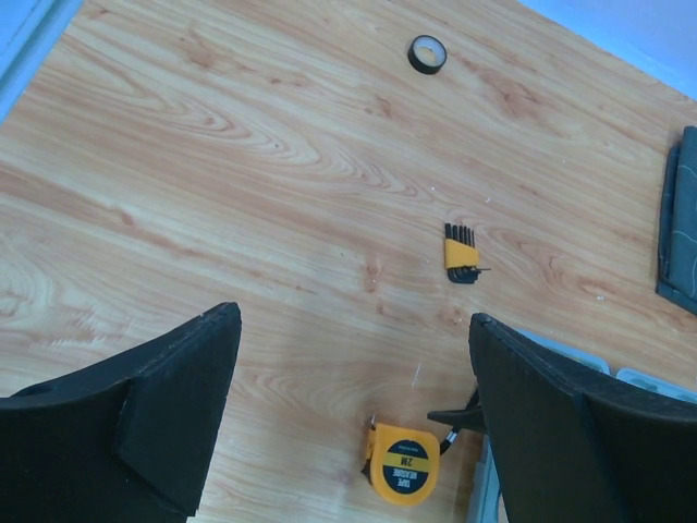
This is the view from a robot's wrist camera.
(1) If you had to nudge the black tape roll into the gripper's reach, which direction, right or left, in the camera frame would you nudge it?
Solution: left
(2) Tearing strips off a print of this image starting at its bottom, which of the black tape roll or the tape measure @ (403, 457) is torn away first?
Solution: the tape measure
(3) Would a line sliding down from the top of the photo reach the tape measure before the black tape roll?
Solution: no
